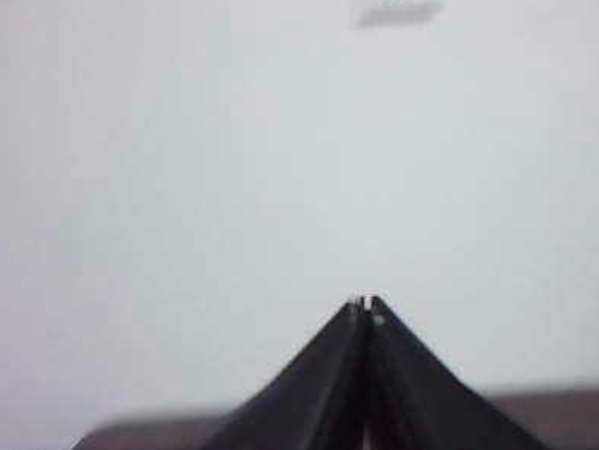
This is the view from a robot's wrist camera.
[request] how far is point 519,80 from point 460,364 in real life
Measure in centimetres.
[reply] 34.3
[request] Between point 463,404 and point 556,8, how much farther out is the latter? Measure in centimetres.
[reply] 65.0
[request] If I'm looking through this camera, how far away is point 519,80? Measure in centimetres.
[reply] 75.7
